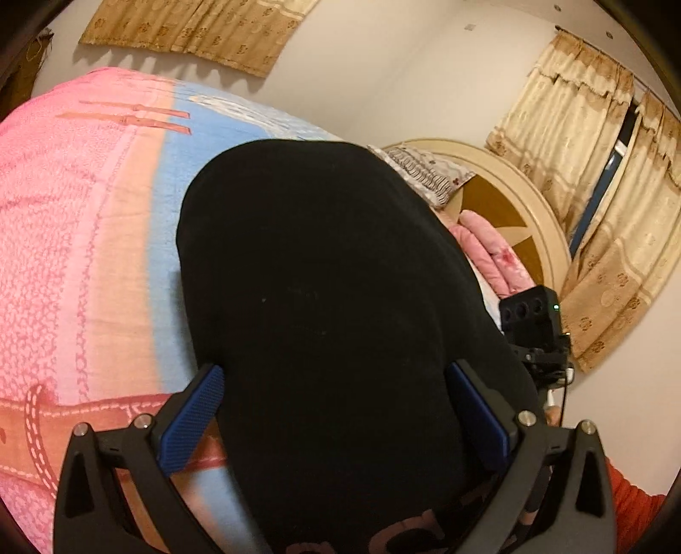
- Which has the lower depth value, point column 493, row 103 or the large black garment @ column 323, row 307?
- the large black garment @ column 323, row 307
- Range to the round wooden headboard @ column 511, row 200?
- about 107.7 centimetres
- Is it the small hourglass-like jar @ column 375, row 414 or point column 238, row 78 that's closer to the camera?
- not visible
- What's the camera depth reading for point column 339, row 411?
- about 8.8 centimetres
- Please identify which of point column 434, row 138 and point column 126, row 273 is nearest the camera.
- point column 126, row 273
